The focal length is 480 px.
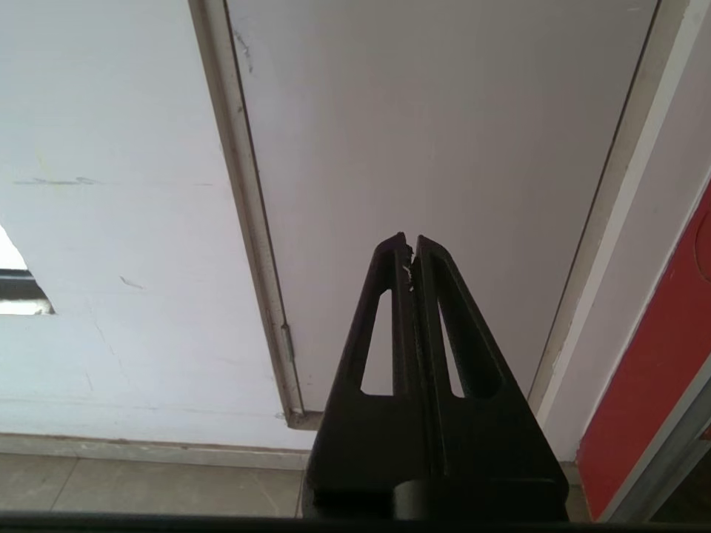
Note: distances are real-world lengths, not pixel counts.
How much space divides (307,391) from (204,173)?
0.555 m

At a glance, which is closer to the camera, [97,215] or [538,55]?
[538,55]

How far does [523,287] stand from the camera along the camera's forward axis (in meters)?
0.797

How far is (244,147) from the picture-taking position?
2.235 feet

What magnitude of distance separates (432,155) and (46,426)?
1161mm

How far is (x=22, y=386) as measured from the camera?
1.088 m

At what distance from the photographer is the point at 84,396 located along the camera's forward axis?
108.1 cm

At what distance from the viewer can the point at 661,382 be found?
701mm

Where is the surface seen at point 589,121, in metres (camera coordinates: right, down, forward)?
(0.302, -0.187, 0.609)

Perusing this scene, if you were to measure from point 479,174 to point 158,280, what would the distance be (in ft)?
1.803

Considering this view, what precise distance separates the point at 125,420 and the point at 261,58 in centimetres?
92.4

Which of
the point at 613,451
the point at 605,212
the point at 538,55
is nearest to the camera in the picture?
the point at 538,55

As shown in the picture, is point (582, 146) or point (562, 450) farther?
point (562, 450)

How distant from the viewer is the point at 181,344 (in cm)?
92.4

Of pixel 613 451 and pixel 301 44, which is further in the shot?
pixel 613 451

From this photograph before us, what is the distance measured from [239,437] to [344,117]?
2.678 ft

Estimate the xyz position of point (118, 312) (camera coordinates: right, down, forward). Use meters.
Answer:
(-0.431, 0.084, 0.883)

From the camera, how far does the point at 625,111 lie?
23.63 inches

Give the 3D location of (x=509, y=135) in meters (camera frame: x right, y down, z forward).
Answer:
(0.203, -0.174, 0.630)

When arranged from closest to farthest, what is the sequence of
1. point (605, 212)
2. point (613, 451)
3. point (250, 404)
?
point (605, 212), point (613, 451), point (250, 404)

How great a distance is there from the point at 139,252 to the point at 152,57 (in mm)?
321

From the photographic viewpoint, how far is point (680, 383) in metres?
0.652

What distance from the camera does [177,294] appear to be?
838 millimetres
